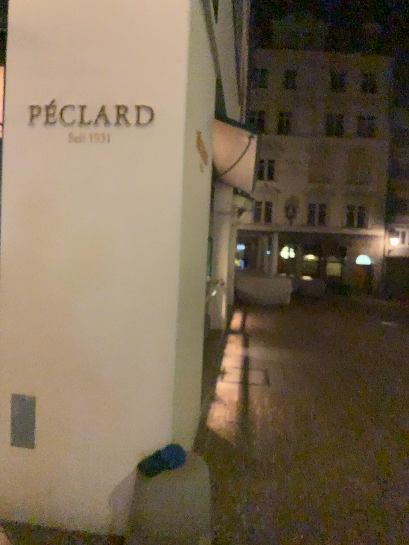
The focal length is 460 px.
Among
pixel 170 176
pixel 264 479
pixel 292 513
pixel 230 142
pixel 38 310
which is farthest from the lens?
pixel 230 142

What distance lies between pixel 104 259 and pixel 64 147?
25.1 inches

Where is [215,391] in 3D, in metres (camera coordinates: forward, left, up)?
(4.82, -0.12, -1.31)

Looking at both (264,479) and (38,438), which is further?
(264,479)

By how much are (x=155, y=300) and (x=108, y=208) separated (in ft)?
1.77

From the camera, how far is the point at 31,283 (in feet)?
8.23

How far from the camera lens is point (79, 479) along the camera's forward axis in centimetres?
250

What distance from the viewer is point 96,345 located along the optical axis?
2453 mm

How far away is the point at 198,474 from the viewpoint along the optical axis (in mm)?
2332

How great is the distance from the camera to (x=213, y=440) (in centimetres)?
370

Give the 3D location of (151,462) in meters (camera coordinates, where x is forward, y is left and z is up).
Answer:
(2.26, 0.26, -0.96)

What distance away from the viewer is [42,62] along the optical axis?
8.03ft

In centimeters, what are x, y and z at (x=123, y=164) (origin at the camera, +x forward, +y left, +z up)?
(239, 42, 53)

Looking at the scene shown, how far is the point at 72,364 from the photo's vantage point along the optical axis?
97.6 inches

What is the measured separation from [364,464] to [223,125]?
299 centimetres

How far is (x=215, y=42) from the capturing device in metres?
3.56

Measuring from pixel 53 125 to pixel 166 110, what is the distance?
2.04 feet

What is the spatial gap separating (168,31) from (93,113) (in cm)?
55

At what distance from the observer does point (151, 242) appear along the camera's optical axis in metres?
2.38

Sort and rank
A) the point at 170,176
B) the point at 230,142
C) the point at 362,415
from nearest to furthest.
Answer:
the point at 170,176, the point at 230,142, the point at 362,415

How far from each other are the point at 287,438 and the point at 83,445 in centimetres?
201

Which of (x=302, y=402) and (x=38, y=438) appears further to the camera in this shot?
(x=302, y=402)

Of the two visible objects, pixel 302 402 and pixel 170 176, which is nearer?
pixel 170 176
